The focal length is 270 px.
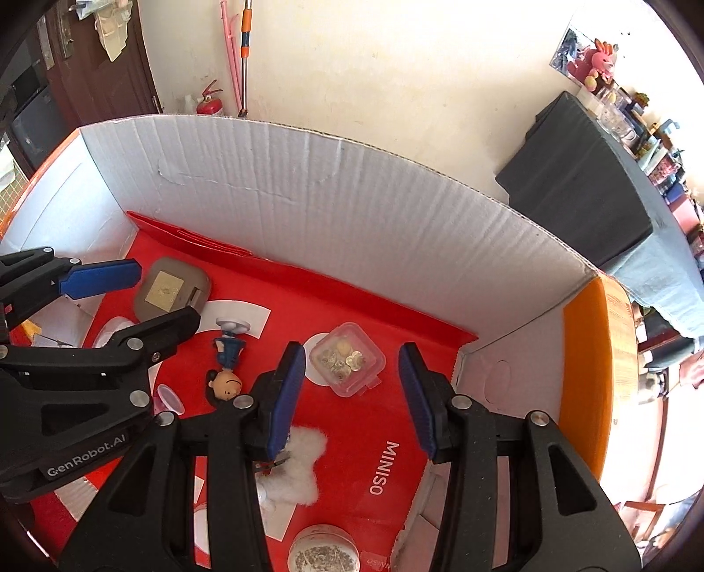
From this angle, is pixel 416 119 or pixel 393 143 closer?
pixel 416 119

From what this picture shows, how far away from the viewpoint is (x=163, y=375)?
0.530 ft

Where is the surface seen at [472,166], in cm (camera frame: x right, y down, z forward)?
(52.9, -49.4, 100.8)

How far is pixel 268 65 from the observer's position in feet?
2.566

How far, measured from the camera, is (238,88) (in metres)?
0.874

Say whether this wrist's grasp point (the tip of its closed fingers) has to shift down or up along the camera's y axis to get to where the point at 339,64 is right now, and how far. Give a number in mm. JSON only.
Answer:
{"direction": "up", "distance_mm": 819}

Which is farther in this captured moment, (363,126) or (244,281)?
(363,126)

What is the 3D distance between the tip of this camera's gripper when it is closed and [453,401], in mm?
63

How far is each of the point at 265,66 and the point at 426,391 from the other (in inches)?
46.66

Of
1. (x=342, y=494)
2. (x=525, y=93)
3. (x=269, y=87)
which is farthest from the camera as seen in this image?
(x=269, y=87)

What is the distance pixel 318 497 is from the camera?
14.2 cm

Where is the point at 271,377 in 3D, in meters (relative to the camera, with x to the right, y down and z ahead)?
(-0.027, 0.033, 0.087)

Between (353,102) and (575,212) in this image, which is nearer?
(575,212)

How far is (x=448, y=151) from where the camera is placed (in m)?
0.985

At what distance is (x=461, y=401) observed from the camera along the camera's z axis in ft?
0.241

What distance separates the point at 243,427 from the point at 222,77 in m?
1.318

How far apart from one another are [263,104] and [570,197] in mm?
1199

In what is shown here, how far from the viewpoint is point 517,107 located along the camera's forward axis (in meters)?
0.687

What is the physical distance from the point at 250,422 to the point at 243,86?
1.243m

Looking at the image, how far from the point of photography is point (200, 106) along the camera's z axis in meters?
0.944

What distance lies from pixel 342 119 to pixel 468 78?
0.538 meters

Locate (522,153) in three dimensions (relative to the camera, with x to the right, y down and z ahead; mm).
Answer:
(648, -479, 781)

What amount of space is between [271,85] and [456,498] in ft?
4.064

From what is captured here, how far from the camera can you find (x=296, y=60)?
751 millimetres

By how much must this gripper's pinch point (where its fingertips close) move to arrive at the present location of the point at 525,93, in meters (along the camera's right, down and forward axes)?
(0.610, -0.690, 0.492)

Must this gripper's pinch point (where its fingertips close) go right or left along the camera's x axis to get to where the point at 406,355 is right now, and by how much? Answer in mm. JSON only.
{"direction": "right", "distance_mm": 22}

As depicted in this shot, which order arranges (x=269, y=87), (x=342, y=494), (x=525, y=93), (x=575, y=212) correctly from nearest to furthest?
(x=342, y=494), (x=575, y=212), (x=525, y=93), (x=269, y=87)
